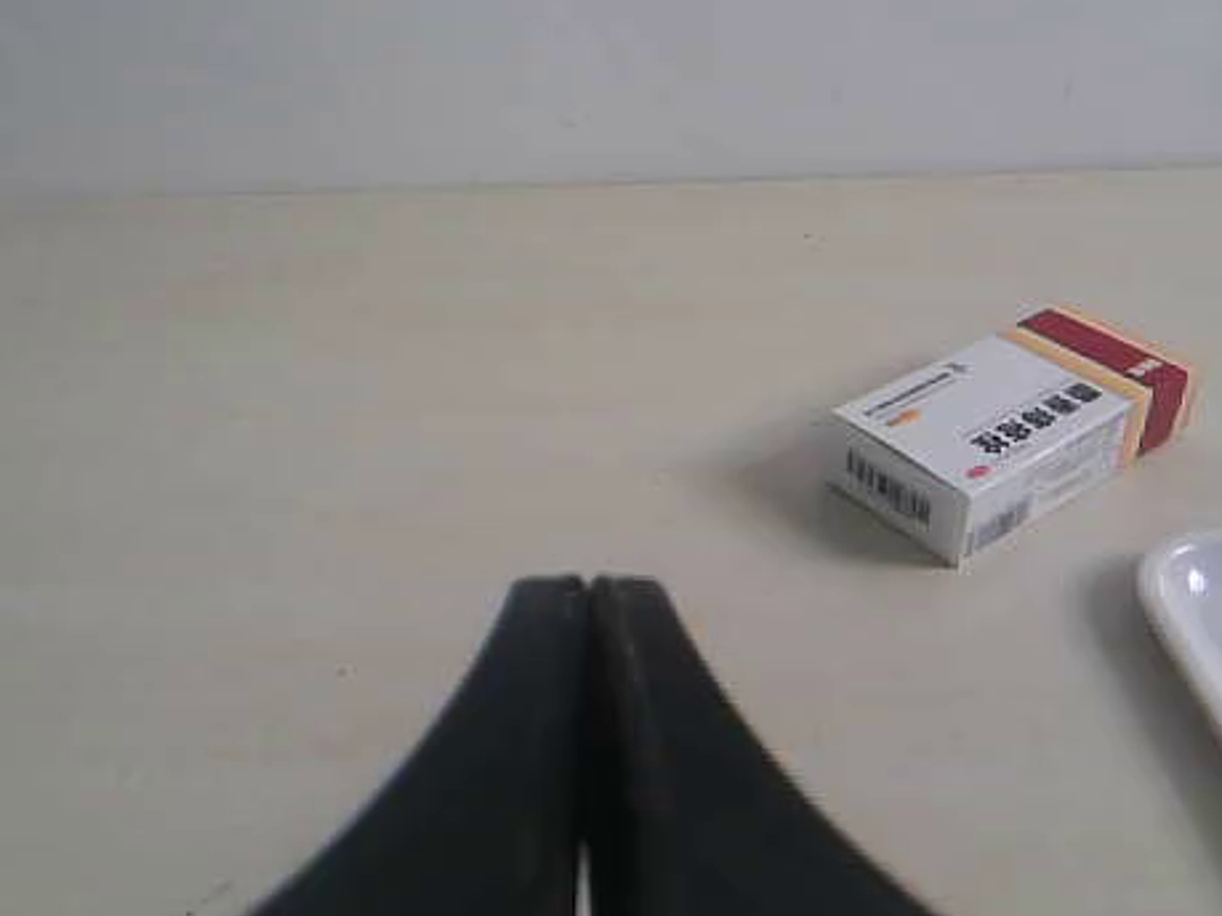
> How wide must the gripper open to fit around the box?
0.064 m
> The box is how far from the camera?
0.421 m
